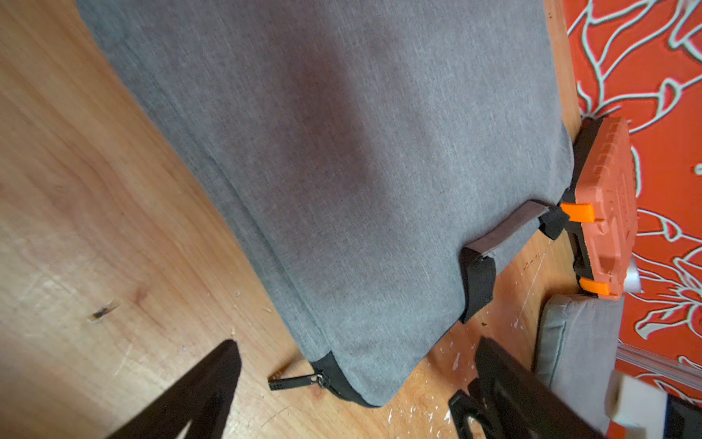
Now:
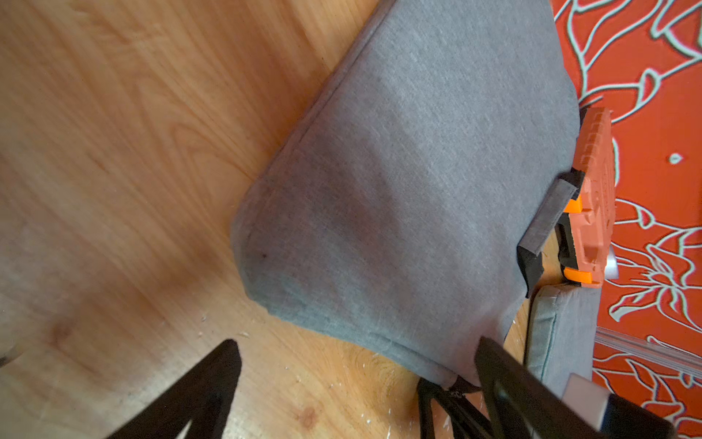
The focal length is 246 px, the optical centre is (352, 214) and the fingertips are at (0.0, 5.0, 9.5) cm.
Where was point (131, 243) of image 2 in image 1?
[189, 231]
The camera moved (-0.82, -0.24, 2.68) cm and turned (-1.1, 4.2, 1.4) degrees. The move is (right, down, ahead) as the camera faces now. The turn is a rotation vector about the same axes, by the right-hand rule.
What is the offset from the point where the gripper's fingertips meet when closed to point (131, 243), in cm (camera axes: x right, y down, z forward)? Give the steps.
Same point in image 1: (189, 231)
Lens distortion: small
Without the rotation = (189, 231) rotated by (1.1, -4.2, -1.4) degrees = (162, 231)
Shift in x = 162 - 131 = 31 px
Pixels from centre = 162 - 352 = -190 px
Depth = (focal length · move right - pixels from centre · move ahead) / shift = (246 · (-0.82) - (-190) · 2.68) / 31 = (-201.72 - (-509.2)) / 31 = 307.48 / 31 = 9.9 cm
Right of the camera = (x - centre x) · depth / focal length = (131 - 352) · 9.9 / 246 = -8.9 cm
Down from the camera = (y - centre y) · depth / focal length = (243 - 214) · 9.9 / 246 = 1.2 cm
Offset = (right, down, depth) - fingertips = (-8.9, 1.2, 9.9) - (0.0, 5.0, 9.5) = (-8.9, -3.8, 0.4) cm
If I closed now, would that point be between the fingertips? no
